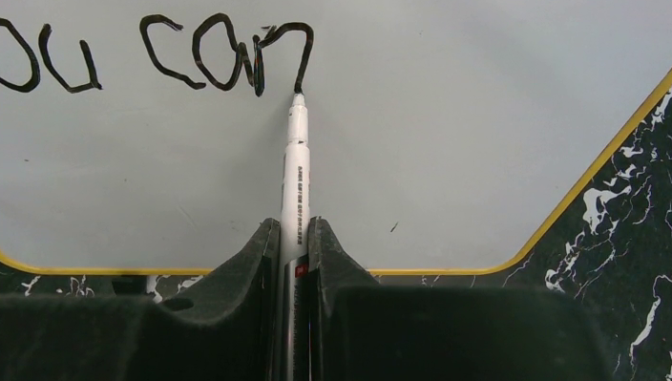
the spot at pixel (517, 266) depth value:
35.2 cm.
distance from camera to the white marker located at (296, 175):
14.8 cm.
range to the spot at pixel (561, 237):
36.1 cm.
direct distance the spot at pixel (651, 87)–the white marker located at (296, 175):
17.1 cm.
